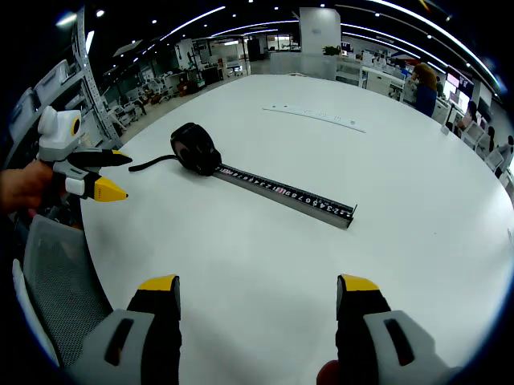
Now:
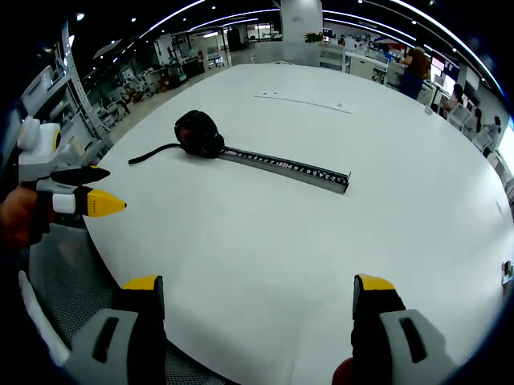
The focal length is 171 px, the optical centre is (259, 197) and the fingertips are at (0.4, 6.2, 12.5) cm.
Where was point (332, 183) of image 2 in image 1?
[335, 216]
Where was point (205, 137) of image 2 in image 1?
[199, 153]
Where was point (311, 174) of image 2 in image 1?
[311, 204]
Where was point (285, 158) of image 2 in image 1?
[283, 183]
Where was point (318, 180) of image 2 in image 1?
[319, 212]
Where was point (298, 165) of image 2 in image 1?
[297, 192]
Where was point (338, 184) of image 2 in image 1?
[341, 218]
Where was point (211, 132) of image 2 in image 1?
[206, 148]
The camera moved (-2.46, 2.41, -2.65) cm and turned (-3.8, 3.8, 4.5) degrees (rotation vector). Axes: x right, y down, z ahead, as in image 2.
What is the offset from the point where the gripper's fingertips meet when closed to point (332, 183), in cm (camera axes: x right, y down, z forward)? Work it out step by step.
Same point in image 1: (335, 216)
Lens distortion: too large to triangulate
Depth ≈ 22.8 cm
Right of the camera ≈ 10.4 cm
Down from the camera ≈ -2.1 cm
Offset = (right, down, depth) − fingertips = (10.4, -2.1, 22.8) − (0.4, 6.2, 12.5) = (10.0, -8.3, 10.3) cm
Between the fingers? no
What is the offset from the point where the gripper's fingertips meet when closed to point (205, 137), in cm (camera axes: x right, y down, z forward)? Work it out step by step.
Same point in image 1: (199, 153)
Lens distortion: small
Corrected for the turn = (199, 153) rotated by (3.8, -3.8, -4.5) degrees = (181, 145)
Shift in x = 181 − 205 = -24 px
Pixels from centre = 181 − 259 = -78 px
Depth = (focal length × move right − pixels from centre × move ahead) ÷ shift = (171 × (-2.46) − (-78) × (-2.65)) ÷ (-24) = (-420.66 − 206.7) ÷ (-24) = -627.36 ÷ (-24) = 26.1 cm
Right of the camera ≈ -9.1 cm
Down from the camera ≈ -10.1 cm
Offset = (right, down, depth) − fingertips = (-9.1, -10.1, 26.1) − (0.4, 6.2, 12.5) = (-9.5, -16.3, 13.6) cm
Between the fingers? no
